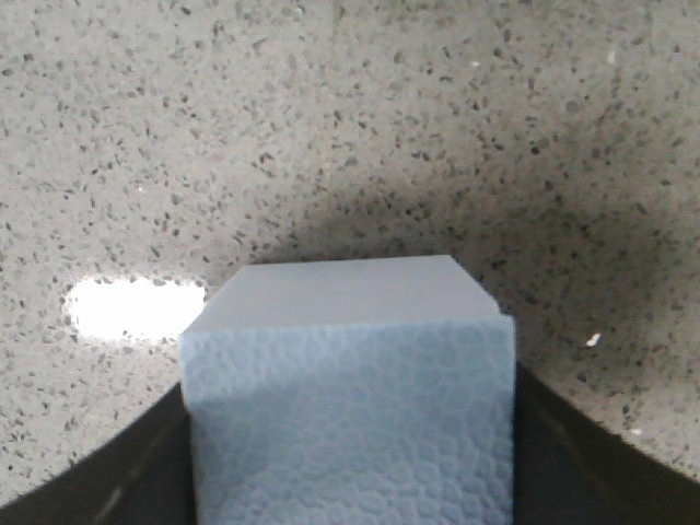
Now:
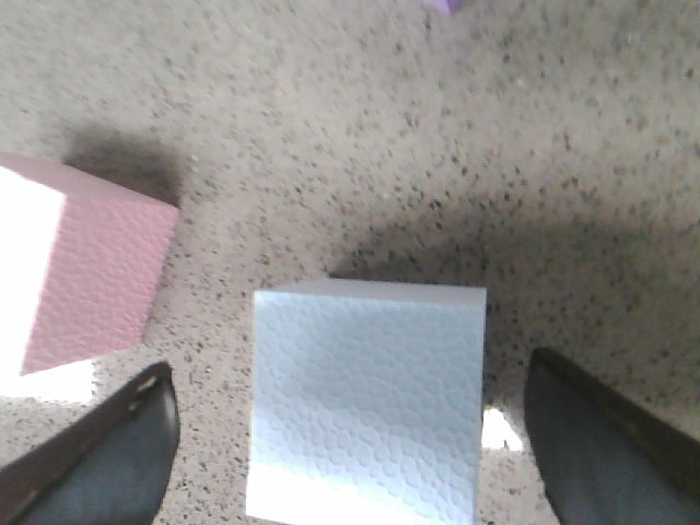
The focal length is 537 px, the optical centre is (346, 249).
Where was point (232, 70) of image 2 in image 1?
out of view
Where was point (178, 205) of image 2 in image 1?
out of view
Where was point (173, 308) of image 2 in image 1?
out of view
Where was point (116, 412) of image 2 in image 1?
on the gripper
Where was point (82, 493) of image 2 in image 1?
on the gripper
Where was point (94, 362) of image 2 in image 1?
out of view
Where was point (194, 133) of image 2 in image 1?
out of view
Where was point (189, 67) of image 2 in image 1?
out of view
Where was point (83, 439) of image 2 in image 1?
on the gripper
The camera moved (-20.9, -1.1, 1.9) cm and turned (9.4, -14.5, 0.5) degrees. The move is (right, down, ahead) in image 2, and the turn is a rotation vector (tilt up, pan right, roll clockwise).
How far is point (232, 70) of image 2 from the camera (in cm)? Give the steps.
Match in image 1: out of view, so can't triangulate
Depth ≈ 21.2 cm
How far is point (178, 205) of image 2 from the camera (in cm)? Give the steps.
Match in image 1: out of view, so can't triangulate
Depth ≈ 21.8 cm
